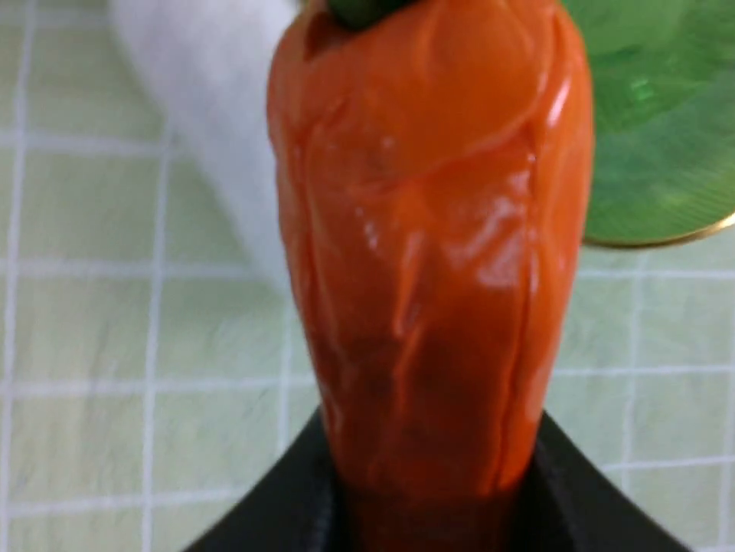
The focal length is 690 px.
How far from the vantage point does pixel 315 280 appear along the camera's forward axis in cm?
7.2

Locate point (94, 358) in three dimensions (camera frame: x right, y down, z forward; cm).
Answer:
(-9.7, 3.0, 25.6)

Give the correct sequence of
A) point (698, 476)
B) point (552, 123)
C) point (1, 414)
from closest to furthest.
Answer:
point (552, 123), point (1, 414), point (698, 476)

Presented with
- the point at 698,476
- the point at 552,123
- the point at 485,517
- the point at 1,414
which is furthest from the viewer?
the point at 698,476

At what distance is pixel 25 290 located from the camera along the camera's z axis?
0.827ft

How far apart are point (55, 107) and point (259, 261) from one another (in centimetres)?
8.7

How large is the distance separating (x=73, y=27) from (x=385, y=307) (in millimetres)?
227

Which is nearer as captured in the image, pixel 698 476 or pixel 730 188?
pixel 730 188

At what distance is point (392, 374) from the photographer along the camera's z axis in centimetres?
7.3

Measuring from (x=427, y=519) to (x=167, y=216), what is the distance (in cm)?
19.9

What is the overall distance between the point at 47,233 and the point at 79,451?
0.257 feet

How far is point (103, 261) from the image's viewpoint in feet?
0.84

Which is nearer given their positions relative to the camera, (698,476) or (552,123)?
(552,123)

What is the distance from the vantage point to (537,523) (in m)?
0.09

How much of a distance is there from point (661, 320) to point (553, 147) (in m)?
0.25

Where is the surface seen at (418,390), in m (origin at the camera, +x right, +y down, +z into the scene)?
(0.005, 0.012, 0.073)

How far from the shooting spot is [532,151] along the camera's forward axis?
0.07 m

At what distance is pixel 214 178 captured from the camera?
253 millimetres

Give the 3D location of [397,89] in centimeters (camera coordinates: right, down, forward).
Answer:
(0.3, -1.8, 6.5)

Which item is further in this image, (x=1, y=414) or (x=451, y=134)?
(x=1, y=414)

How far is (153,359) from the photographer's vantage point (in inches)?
10.18

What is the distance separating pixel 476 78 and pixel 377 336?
2.7 cm

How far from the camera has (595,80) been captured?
0.28 m
